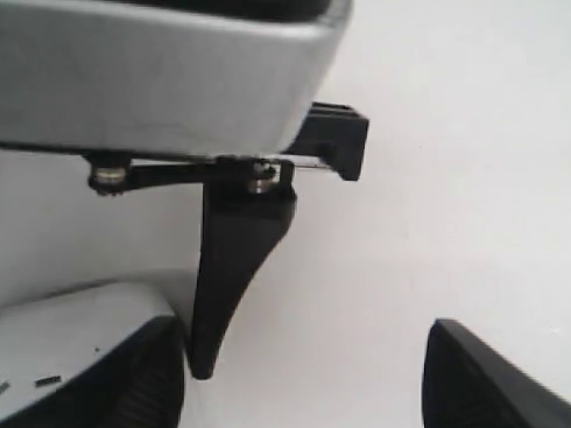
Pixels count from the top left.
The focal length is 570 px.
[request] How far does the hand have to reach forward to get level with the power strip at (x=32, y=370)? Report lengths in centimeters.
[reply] 5 cm
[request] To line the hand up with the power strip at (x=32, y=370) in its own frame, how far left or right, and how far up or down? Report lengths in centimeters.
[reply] 8 cm left, 3 cm down
